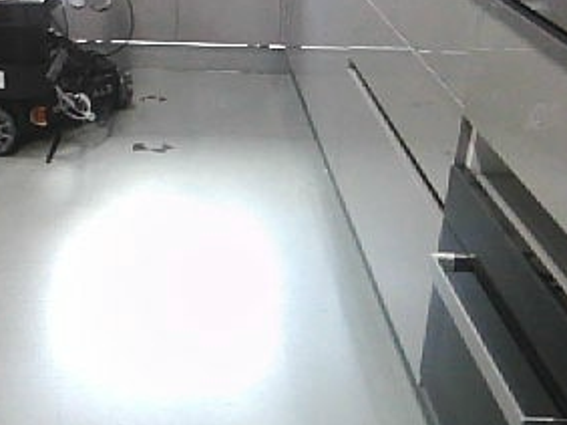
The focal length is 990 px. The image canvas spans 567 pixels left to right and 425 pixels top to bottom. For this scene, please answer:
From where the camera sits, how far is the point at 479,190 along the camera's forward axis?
142.7 cm

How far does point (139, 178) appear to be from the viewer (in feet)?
9.220

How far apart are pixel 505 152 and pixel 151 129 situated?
6.758 ft

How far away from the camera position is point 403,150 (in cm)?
190.2

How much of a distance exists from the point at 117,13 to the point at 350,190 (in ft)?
5.605

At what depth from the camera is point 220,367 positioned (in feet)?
6.234

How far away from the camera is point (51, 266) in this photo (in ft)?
7.396

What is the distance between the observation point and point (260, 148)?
311.6 cm

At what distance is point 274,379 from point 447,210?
1.681ft

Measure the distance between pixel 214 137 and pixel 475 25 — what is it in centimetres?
180.5

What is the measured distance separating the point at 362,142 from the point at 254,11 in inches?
66.69

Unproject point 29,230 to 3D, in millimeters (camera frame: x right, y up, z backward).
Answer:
(-633, -44, -2430)

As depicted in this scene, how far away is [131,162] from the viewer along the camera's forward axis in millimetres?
2932

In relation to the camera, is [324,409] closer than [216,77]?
Yes

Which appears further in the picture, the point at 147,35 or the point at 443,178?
the point at 147,35

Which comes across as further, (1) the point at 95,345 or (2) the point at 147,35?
(2) the point at 147,35

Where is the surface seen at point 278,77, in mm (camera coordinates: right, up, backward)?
(-23, 520, -3901)

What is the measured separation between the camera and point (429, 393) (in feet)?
5.557

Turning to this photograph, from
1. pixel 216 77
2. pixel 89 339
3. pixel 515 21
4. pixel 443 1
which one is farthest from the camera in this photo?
pixel 216 77

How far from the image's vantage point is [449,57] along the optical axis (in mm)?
1572

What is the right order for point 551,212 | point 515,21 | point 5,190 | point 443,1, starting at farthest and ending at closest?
point 5,190 → point 443,1 → point 515,21 → point 551,212

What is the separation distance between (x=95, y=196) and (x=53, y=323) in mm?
719

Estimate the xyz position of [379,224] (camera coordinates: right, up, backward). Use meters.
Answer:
(0.200, -0.027, -2.140)
